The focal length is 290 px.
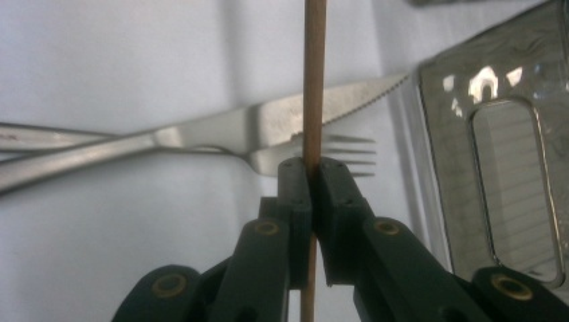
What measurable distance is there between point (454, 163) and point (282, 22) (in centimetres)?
12.0

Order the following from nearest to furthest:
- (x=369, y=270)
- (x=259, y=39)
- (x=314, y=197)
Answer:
(x=369, y=270) → (x=314, y=197) → (x=259, y=39)

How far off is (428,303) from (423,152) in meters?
0.144

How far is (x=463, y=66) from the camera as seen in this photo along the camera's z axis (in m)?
0.142

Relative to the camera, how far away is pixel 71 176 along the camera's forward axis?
12.8 centimetres

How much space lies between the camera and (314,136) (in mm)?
85

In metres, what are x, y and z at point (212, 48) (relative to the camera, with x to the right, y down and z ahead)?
(-0.035, -0.056, 0.143)

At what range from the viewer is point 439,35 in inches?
7.01

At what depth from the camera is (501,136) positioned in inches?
5.17

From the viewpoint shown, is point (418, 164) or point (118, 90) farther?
point (418, 164)

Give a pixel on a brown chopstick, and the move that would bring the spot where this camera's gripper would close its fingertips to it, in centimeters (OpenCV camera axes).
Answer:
[313, 81], offset (-0.1, -3.0, -3.4)

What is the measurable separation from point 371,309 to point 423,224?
0.420 ft

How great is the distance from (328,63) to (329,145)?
4.5 cm

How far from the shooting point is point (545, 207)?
0.395ft

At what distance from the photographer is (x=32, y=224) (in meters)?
0.124

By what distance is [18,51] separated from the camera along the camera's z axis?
12.2 centimetres

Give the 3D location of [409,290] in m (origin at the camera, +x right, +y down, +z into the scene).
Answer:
(0.022, 0.022, 0.051)

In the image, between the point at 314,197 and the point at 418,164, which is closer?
the point at 314,197
